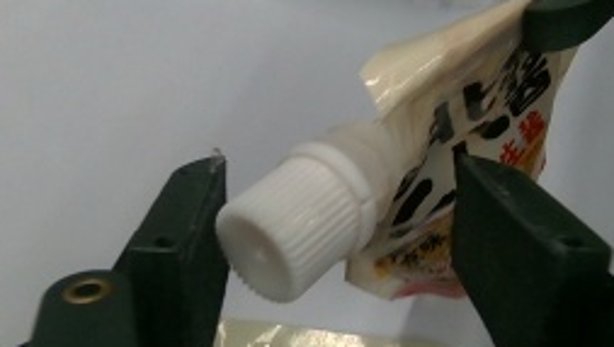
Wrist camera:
<question>How far back from the lens is point (25, 260)? Tell me briefly.</question>
<answer>Close to 25.8 centimetres.</answer>
<question>Point (489, 168) and point (54, 229): which of them is farther from the lens? Answer in a sentence.</question>
<answer>My answer is point (54, 229).</answer>
<question>Going by depth from the camera, is point (486, 302) the nearer one relative to point (256, 69)? Yes or no?</question>
<answer>yes</answer>
<question>Does the camera see point (561, 163) at a greater distance than point (40, 76)? Yes or no?</question>
<answer>no</answer>
<question>Point (561, 163) and point (25, 260): distance? Tell me briefly.</question>
<answer>Close to 28.0 centimetres.</answer>
